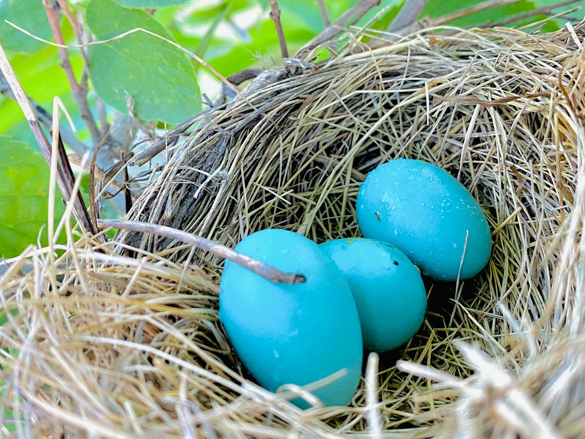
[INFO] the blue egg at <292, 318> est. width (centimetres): 2.1
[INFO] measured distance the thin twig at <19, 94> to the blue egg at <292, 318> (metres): 0.058
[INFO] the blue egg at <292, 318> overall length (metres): 0.032
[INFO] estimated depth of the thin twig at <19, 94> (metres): 0.137
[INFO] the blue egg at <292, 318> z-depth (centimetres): 13.6
